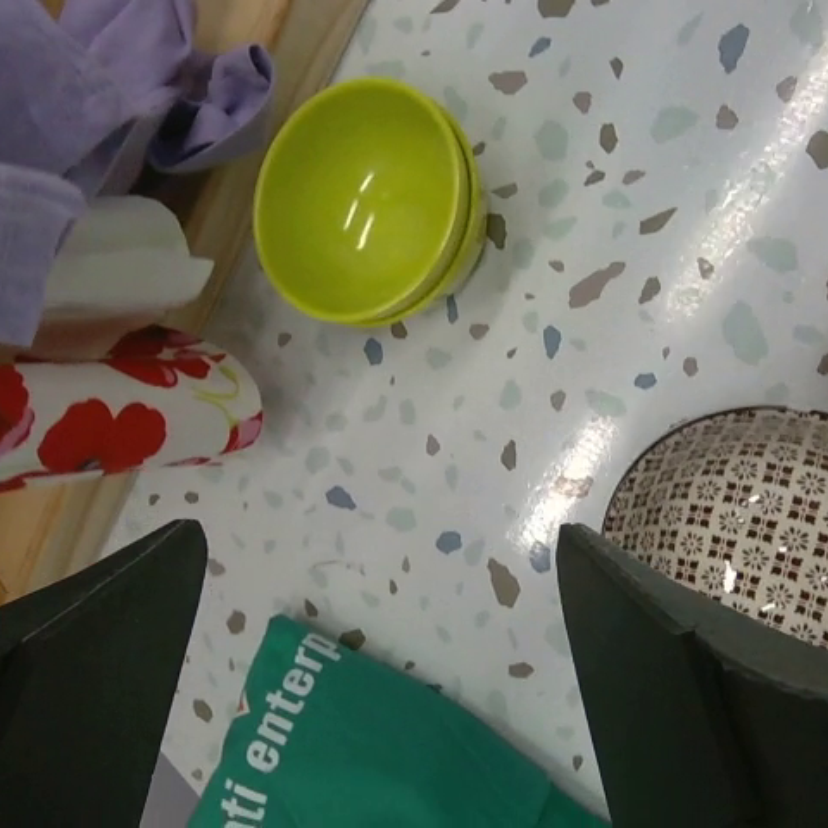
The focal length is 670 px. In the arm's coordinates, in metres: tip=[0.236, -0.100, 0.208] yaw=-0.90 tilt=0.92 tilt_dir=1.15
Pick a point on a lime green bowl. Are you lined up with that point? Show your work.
Lime green bowl: pixel (361, 206)
Spot straight below the gripper: (608, 451)
Error right in the image ≈ -0.121 m
Error up in the image ≈ 0.123 m
Image right, in the arm's axes = (cos(yaw), sin(yaw)) = (cos(-0.90), sin(-0.90)) = (0.622, -0.783)
Image up, in the arm's axes = (-sin(yaw), cos(yaw)) = (0.783, 0.622)
Move = error right × image right + error up × image up = -0.121 × (0.622, -0.783) + 0.123 × (0.783, 0.622) = (0.021, 0.171) m
Target = tip + move = (0.236, -0.100) + (0.021, 0.171) = (0.257, 0.071) m
Length of the move = √(0.021² + 0.171²) = 0.172 m
Lined up (within 0.02 m)? 0.172 ≥ 0.02, so no
